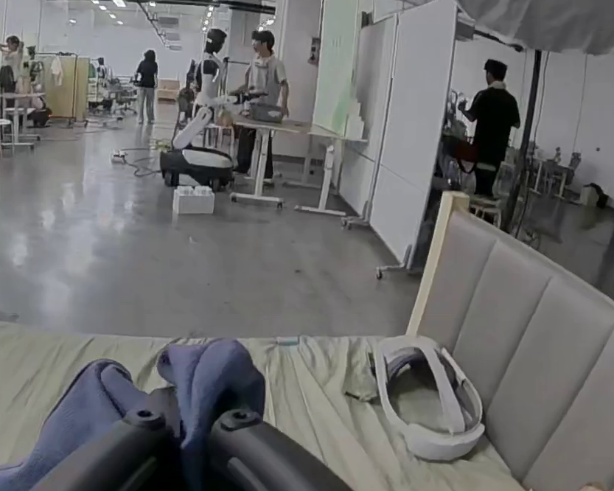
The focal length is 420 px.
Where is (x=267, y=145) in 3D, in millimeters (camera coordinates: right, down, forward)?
(-359, -963, 3985)

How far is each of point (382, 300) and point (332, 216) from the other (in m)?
1.59

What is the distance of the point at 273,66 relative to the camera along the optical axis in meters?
4.06

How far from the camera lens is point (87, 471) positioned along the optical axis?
6.3 centimetres

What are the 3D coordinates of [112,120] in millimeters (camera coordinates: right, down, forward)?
(-2993, -1983, 5878)

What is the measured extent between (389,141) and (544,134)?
181.40 inches

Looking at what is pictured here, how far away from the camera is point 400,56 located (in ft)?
9.98

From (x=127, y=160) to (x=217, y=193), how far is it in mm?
1557

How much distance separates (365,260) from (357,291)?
527 millimetres

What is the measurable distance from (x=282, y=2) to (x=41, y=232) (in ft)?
15.16

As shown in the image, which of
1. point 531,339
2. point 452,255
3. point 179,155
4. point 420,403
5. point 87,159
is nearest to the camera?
point 531,339

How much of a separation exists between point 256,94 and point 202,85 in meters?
0.55

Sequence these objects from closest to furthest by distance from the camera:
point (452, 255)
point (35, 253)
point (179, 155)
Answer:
point (452, 255), point (35, 253), point (179, 155)

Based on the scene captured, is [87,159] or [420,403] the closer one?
[420,403]

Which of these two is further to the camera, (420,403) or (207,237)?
(207,237)

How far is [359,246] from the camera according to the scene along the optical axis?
3278 mm

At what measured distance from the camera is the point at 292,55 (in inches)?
210.73

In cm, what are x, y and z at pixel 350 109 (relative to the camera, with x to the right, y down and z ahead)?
(42.3, -119.1, 364.2)

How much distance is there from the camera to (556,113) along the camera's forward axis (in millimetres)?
5982

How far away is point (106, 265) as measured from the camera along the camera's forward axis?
7.339ft

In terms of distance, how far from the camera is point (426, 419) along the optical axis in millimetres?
745

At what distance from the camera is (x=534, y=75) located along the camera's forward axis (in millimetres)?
1162
